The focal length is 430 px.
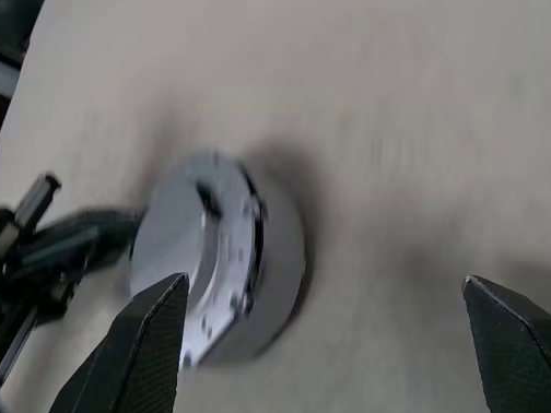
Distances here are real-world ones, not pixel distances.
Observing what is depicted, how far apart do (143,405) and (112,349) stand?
11 millimetres

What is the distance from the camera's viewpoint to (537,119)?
0.402 feet

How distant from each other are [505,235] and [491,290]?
0.117 feet

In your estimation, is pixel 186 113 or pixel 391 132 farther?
pixel 186 113

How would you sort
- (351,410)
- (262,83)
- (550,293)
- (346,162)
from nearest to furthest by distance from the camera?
(550,293), (351,410), (346,162), (262,83)

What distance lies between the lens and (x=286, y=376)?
0.155 meters

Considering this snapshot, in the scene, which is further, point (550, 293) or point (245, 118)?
point (245, 118)

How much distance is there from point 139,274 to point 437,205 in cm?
11.6

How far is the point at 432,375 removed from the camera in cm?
12.0

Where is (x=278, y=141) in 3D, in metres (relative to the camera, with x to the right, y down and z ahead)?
(0.001, -0.030, 0.199)

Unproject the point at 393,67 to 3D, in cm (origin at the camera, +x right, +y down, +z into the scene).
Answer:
(4.4, -5.3, 16.5)

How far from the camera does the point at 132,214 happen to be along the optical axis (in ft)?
0.678

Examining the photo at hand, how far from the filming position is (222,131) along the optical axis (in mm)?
232

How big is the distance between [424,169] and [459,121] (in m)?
0.018

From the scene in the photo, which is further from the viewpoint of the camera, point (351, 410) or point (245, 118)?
point (245, 118)

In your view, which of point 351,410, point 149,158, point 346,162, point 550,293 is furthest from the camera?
point 149,158

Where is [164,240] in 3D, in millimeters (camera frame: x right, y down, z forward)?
(-43, 13, 166)

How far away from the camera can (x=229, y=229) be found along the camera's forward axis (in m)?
0.151

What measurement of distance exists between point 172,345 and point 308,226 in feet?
0.303

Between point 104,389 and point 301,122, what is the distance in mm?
148

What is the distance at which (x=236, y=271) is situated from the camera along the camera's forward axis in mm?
142

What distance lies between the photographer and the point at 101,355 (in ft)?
0.233

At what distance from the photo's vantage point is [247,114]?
22.1cm
